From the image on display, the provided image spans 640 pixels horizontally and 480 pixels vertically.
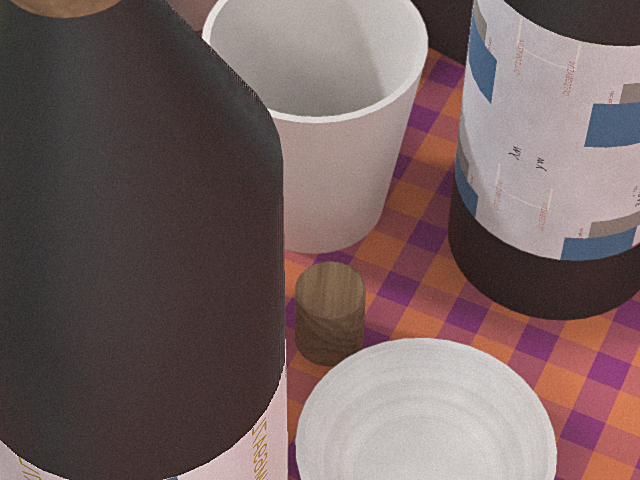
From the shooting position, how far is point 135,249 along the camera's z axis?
34.6cm

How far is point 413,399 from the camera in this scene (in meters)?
0.60

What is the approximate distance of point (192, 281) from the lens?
35.4 cm

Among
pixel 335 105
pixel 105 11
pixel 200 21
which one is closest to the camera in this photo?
pixel 105 11

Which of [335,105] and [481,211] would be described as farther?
[335,105]

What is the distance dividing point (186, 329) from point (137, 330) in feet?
0.04

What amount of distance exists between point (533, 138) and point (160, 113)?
0.25m

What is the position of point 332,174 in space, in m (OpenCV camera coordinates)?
(0.005, -0.025, 0.604)

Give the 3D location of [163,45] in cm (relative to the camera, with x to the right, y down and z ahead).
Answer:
(-3.4, -4.2, 33.8)

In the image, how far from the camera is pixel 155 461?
1.326 feet

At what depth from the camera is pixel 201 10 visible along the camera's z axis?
0.72 metres

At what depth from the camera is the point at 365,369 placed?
0.60 meters

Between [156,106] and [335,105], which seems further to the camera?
[335,105]

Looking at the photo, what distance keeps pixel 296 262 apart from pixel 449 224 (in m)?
0.07

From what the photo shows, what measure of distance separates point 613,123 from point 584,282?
9.3cm

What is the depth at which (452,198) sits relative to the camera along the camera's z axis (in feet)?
2.10

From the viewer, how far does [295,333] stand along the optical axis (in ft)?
2.04
